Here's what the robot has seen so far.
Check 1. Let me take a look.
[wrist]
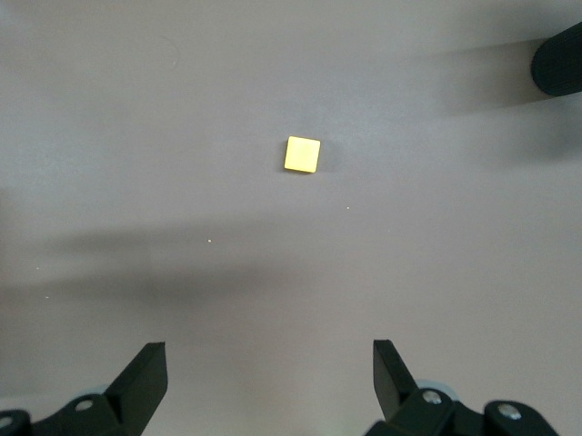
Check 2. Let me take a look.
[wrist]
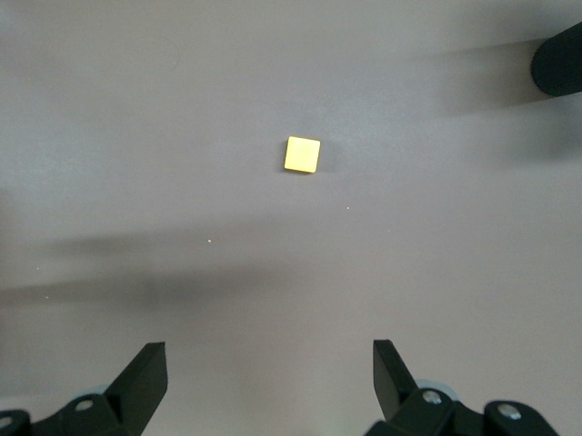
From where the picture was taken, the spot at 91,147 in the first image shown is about 59.0 cm away.
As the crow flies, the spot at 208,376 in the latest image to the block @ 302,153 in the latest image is 44.3 cm.
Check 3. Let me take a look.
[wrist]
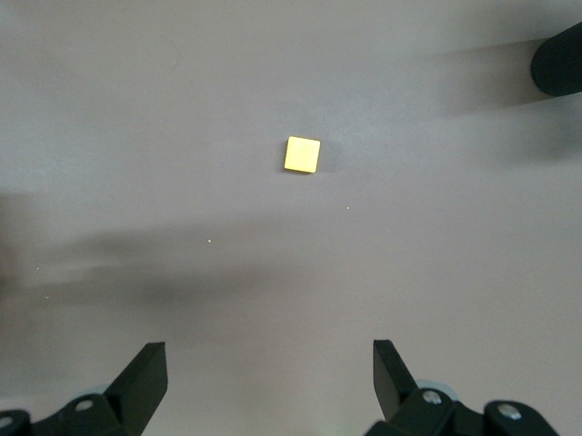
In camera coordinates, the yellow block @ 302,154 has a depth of 53.9 cm.
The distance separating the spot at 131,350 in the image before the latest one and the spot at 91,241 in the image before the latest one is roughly 21.3 cm.
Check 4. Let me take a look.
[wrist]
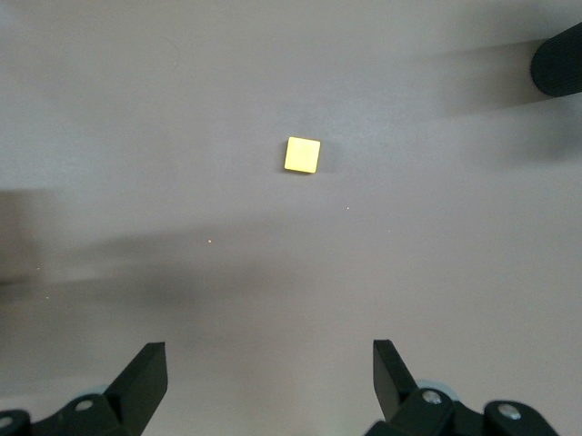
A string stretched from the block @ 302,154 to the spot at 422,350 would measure 41.7 cm.
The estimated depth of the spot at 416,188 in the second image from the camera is 59.7 cm.
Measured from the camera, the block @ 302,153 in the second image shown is 53.9 cm away.
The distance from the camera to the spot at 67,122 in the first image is 58.4 cm.
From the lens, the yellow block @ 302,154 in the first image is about 53.9 cm away.
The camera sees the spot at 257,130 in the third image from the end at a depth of 58.5 cm.
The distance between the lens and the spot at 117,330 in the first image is 63.9 cm.
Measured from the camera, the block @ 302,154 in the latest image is 54.0 cm away.
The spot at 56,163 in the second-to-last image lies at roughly 59.5 cm from the camera.
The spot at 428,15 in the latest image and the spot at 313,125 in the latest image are 25.0 cm apart.
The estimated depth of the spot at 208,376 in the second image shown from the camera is 65.1 cm.
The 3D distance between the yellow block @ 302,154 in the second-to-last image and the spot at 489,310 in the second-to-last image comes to 43.8 cm.
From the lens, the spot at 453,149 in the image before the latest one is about 58.7 cm away.
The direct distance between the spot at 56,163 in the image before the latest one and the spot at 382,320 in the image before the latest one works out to 63.0 cm.
